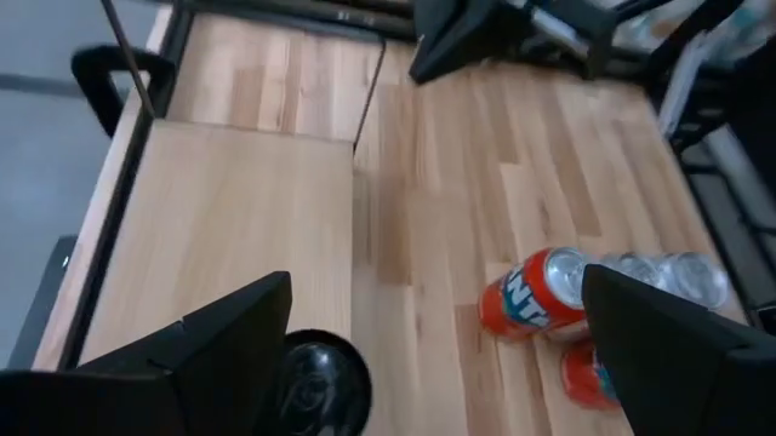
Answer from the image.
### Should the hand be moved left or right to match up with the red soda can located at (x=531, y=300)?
right

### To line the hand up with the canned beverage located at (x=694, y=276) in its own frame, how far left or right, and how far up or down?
right: 266 millimeters / down: 113 millimeters

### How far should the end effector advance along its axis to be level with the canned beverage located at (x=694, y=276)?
221 millimeters

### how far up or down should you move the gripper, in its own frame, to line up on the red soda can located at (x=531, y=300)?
down: 121 millimeters

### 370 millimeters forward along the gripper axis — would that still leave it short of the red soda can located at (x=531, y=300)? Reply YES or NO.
NO

